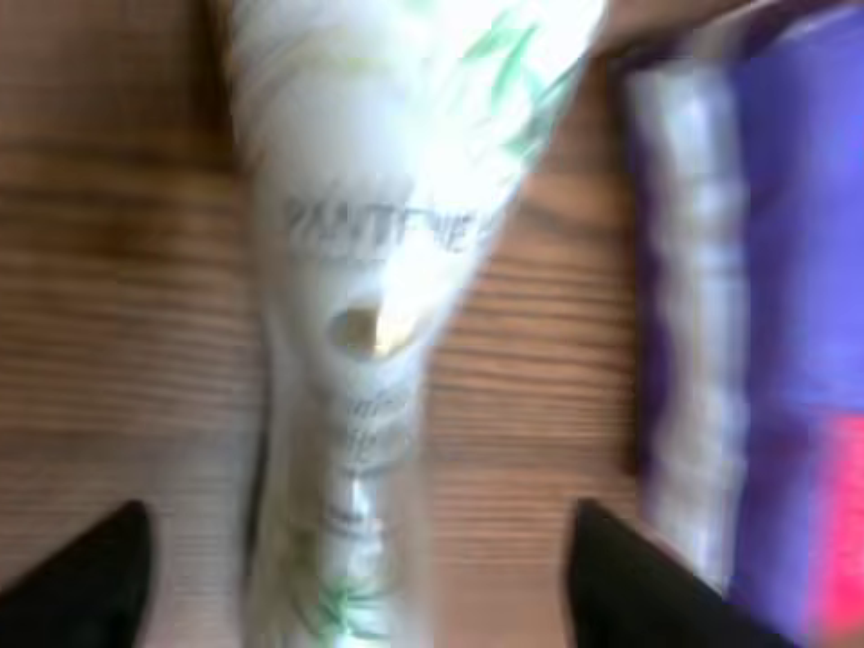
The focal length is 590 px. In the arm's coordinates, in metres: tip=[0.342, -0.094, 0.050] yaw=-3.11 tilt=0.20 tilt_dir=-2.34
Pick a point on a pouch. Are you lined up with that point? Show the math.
Pouch: pixel (798, 324)
Going straight down, the gripper lands at: (343, 528)
Error right in the image ≈ 0.079 m
Error up in the image ≈ 0.032 m
Image right, in the arm's axes = (cos(yaw), sin(yaw)) = (cos(-3.11), sin(-3.11)) = (-1.000, -0.032)
Image up, in the arm's axes = (-sin(yaw), cos(yaw)) = (0.032, -1.000)
Move = error right × image right + error up × image up = 0.079 × (-1.000, -0.032) + 0.032 × (0.032, -1.000) = (-0.078, -0.035) m
New position = tip + move = (0.342, -0.094) + (-0.078, -0.035) = (0.264, -0.129) m
Length of the move = √((-0.078)² + (-0.035)²) = 0.085 m
Lined up (within 0.02 m)? 0.085 ≥ 0.02, so no
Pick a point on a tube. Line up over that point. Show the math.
Tube: pixel (375, 270)
Going straight down, the gripper lands at: (343, 528)
Error right in the image ≈ 0.005 m
Error up in the image ≈ 0.042 m
Image right, in the arm's axes = (cos(yaw), sin(yaw)) = (cos(-3.11), sin(-3.11)) = (-1.000, -0.032)
Image up, in the arm's axes = (-sin(yaw), cos(yaw)) = (0.032, -1.000)
Move = error right × image right + error up × image up = 0.005 × (-1.000, -0.032) + 0.042 × (0.032, -1.000) = (-0.004, -0.042) m
New position = tip + move = (0.342, -0.094) + (-0.004, -0.042) = (0.338, -0.136) m
Length of the move = √((-0.004)² + (-0.042)²) = 0.042 m
Already lined up (within 0.02 m)? 0.042 ≥ 0.02, so no
